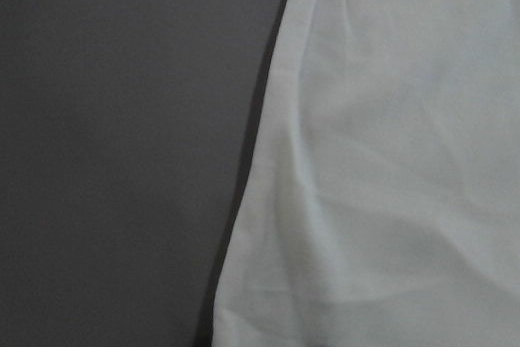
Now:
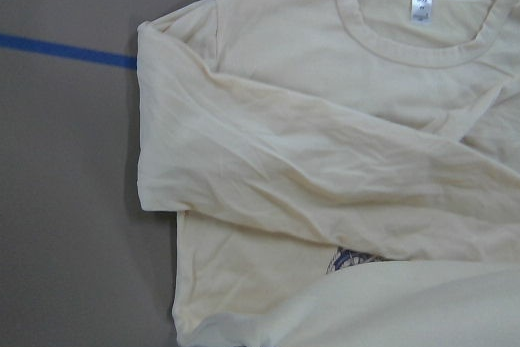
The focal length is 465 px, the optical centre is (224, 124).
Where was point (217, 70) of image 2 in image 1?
out of view
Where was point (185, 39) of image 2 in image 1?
out of view
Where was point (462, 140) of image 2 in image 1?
out of view
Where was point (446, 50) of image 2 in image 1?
out of view
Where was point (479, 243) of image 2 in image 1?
out of view
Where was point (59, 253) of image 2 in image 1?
out of view
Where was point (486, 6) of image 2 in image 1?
out of view
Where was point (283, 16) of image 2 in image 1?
out of view
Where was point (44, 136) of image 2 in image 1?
out of view
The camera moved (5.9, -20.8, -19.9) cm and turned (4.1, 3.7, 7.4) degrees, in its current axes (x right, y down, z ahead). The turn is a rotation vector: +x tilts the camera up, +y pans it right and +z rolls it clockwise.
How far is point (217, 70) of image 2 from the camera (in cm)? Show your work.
Same point in image 1: out of view, so can't triangulate
Estimated depth ~ 38.9 cm
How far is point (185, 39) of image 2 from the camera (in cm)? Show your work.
Same point in image 1: out of view, so can't triangulate
Estimated depth ~ 38.5 cm
